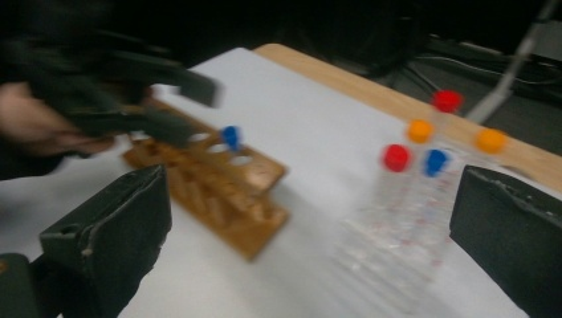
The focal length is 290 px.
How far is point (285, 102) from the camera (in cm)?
48.4
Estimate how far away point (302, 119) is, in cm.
44.9
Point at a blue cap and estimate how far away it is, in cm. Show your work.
Position in the image: (438, 158)
Edge pixels: (431, 177), (439, 150)
Apparent size = sqrt((439 - 431)^2 + (177 - 150)^2) = 28 px
Real size: about 2.2 cm
Depth = focal length * real size / apparent size = 290 * 2.2 / 28 = 22.8 cm
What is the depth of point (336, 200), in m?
0.339
